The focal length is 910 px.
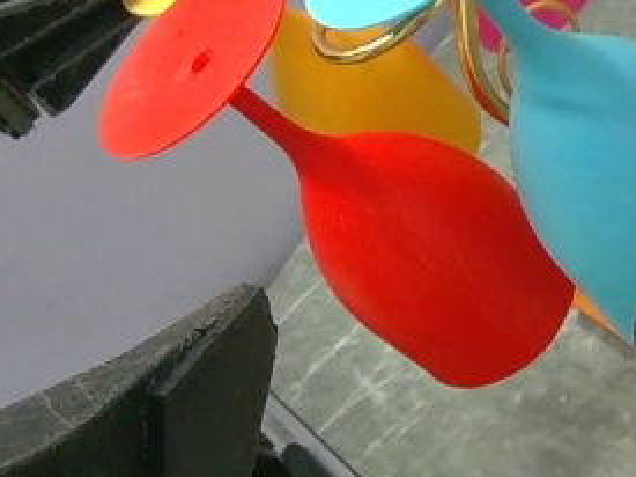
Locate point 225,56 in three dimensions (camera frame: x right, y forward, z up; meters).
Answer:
(-0.026, 0.272, 0.053)

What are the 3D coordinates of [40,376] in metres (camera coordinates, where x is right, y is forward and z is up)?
(-0.222, 0.803, -0.112)

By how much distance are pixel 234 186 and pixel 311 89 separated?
39.1cm

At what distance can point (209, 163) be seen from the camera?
0.813 metres

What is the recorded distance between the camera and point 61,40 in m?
0.389

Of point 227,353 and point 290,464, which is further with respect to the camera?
point 290,464

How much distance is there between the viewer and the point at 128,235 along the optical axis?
80.0 cm

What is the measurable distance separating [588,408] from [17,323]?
1.548 feet

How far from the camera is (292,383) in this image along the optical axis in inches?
29.36

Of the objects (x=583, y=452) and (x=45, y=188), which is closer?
(x=583, y=452)

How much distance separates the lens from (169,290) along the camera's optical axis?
832 mm

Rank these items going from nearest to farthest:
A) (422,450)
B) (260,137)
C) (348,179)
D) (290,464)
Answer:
(348,179) < (422,450) < (290,464) < (260,137)

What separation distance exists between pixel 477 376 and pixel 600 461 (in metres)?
0.194

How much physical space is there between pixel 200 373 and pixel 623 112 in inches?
6.54

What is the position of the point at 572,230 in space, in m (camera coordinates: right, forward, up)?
(0.077, 0.268, 0.002)

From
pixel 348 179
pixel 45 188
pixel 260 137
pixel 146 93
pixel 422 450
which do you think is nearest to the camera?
pixel 146 93

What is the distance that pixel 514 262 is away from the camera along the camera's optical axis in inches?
13.02

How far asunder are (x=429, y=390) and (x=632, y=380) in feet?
0.523

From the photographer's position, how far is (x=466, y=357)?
0.344 m

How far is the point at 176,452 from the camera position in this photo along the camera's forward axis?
11.2 centimetres

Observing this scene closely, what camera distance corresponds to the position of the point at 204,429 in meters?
0.122

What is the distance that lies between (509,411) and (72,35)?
343 mm

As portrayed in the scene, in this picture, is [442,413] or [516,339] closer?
[516,339]
